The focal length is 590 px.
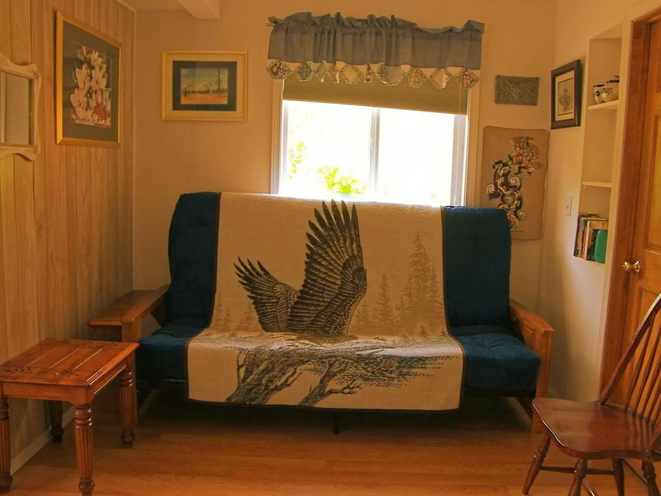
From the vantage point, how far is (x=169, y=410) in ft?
10.1

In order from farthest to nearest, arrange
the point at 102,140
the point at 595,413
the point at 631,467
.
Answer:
the point at 102,140 > the point at 631,467 > the point at 595,413

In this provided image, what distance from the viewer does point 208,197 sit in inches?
131

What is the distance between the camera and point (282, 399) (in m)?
2.78

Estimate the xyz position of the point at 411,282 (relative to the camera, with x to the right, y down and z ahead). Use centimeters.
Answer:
(45, 19, 326)

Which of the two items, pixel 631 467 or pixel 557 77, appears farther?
pixel 557 77

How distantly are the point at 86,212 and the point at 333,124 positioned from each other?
151 cm

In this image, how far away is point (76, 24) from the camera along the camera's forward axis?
2.78m

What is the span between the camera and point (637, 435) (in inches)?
79.2

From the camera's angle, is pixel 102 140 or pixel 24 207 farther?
pixel 102 140

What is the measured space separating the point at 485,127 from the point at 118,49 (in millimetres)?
2173

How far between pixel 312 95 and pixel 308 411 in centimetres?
184

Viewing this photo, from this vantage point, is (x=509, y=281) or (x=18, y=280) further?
(x=509, y=281)

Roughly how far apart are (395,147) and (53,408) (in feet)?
7.69

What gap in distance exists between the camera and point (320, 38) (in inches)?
134

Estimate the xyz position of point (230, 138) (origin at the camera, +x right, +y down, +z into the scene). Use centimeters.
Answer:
(-61, -67, 360)

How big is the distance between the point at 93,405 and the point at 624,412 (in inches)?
100

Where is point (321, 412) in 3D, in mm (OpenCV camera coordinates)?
(-45, 870, 3115)

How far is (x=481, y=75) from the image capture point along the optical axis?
3528mm

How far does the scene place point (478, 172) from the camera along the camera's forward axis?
3.57 meters

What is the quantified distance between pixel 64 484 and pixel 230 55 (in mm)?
2429

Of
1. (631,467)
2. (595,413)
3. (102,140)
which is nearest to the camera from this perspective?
(595,413)

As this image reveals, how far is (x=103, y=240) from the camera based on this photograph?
323cm
